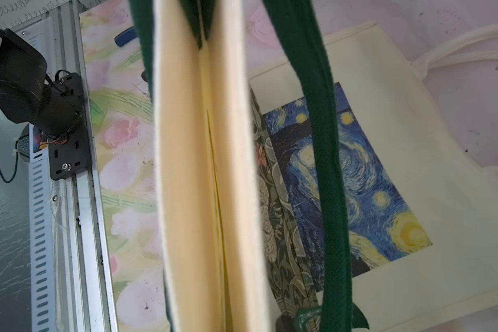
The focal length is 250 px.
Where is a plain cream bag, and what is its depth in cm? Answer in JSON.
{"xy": [490, 260], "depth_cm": 27.5}
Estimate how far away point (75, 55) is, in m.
0.509
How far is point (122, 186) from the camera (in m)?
0.398
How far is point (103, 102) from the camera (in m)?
0.457
